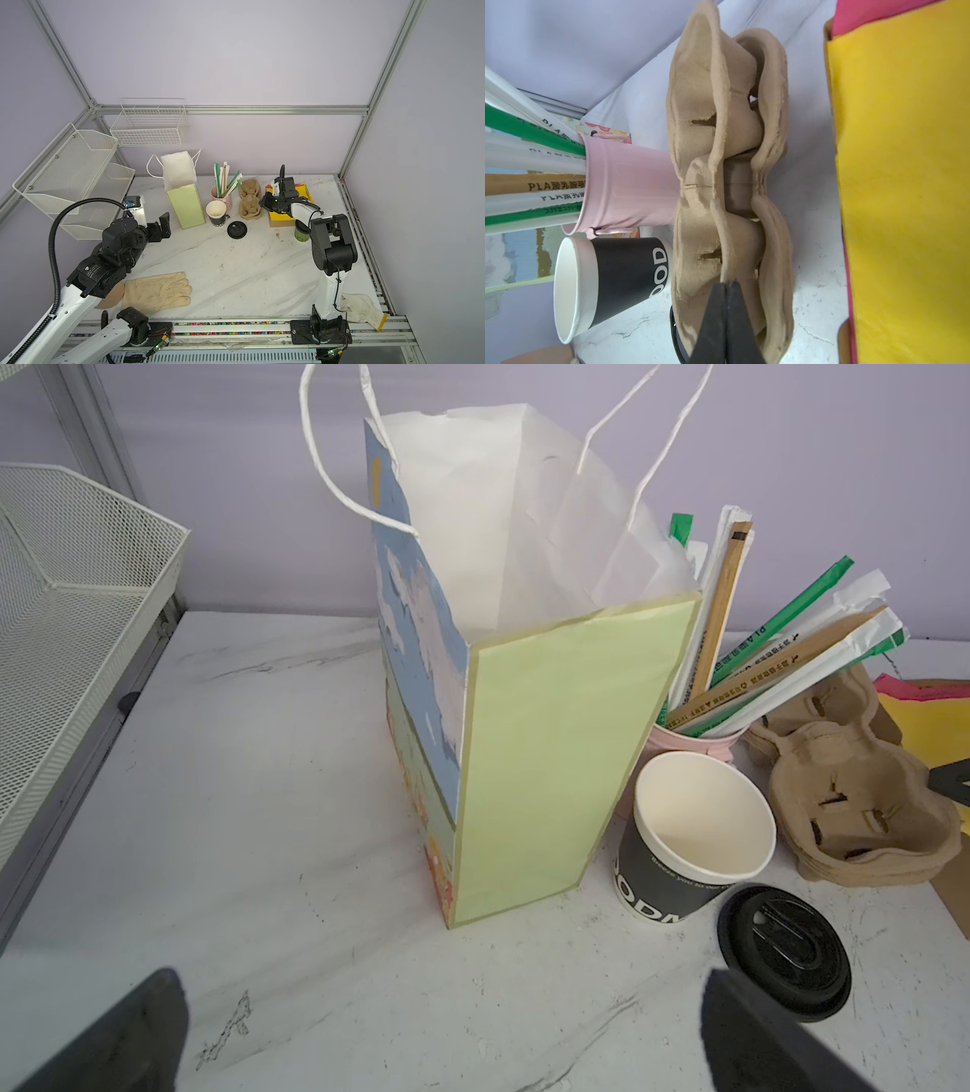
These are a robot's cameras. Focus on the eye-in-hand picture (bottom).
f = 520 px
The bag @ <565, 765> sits 19.0 centimeters from the gripper's fingertips.
